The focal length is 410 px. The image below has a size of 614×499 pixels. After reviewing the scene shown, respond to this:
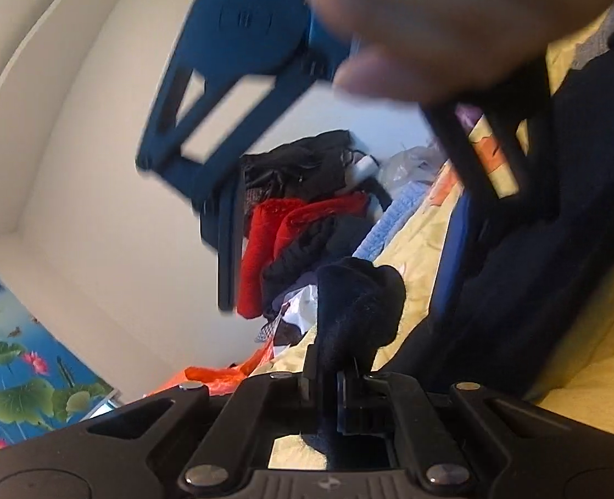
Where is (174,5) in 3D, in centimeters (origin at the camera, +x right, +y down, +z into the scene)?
(-83.1, -150.0, 212.4)

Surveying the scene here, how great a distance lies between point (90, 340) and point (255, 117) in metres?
2.71

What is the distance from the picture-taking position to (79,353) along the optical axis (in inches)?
87.29

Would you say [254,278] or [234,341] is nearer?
[254,278]

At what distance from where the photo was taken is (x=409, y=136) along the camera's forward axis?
6.863ft

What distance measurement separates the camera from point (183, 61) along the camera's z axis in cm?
12.0

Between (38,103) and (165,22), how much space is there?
99.2 cm

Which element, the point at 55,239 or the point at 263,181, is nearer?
the point at 263,181

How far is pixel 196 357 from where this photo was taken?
8.459ft

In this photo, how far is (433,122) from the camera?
0.12 m

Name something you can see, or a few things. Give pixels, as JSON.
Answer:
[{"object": "dark navy garment", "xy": [362, 307]}]

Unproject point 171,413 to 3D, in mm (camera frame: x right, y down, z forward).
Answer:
(-30, 35, 81)

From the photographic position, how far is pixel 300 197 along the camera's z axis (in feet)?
5.58

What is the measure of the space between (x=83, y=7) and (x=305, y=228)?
6.716ft

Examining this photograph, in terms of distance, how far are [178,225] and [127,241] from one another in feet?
1.35

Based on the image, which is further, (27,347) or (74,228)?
(74,228)

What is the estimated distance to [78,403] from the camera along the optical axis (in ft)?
6.29

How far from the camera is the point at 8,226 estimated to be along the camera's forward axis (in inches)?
100.41
